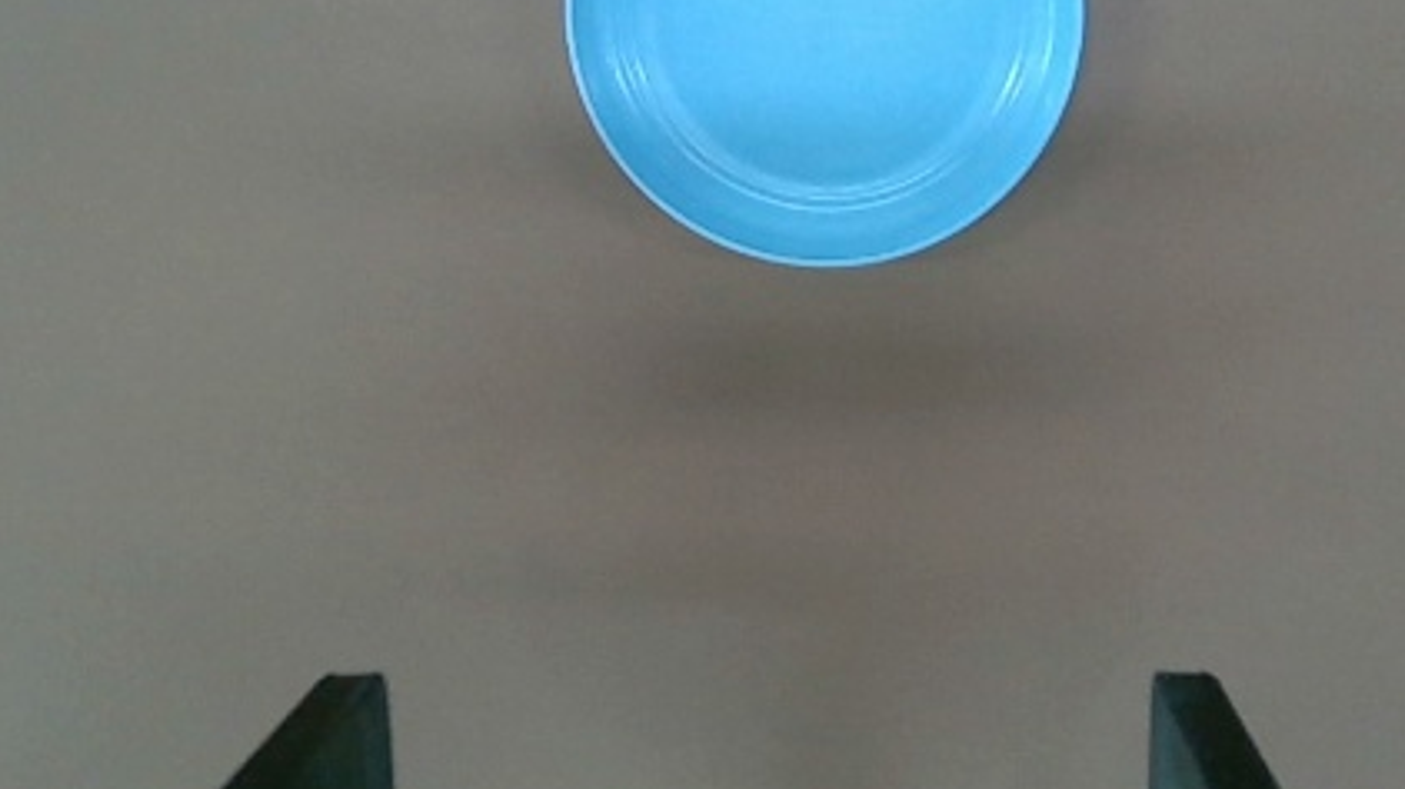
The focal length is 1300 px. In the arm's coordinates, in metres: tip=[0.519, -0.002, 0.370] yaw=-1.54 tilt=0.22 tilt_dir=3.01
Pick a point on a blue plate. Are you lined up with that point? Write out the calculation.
Blue plate: at (827, 11)
Going straight down, the gripper lands at: (862, 95)
Error right in the picture: about -0.013 m
Error up in the picture: about 0.033 m
Picture right, in the arm's axes = (cos(yaw), sin(yaw)) = (cos(-1.54), sin(-1.54)) = (0.031, -1.000)
Picture up, in the arm's axes = (-sin(yaw), cos(yaw)) = (1.000, 0.031)
Move = error right * picture right + error up * picture up = -0.013 * (0.031, -1.000) + 0.033 * (1.000, 0.031) = (0.033, 0.014) m
Target = tip + move = (0.519, -0.002) + (0.033, 0.014) = (0.552, 0.012) m
Length of the move = sqrt(0.033^2 + 0.014^2) = 0.036 m
Lined up (within 0.02 m)? 0.036 >= 0.02, so no
